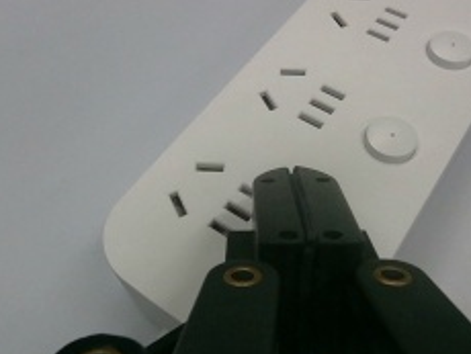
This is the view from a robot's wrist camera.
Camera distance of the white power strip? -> The white power strip sits about 132 mm away.
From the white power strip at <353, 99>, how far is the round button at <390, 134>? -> Roughly 17 mm in a straight line.
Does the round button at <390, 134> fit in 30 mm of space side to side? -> yes
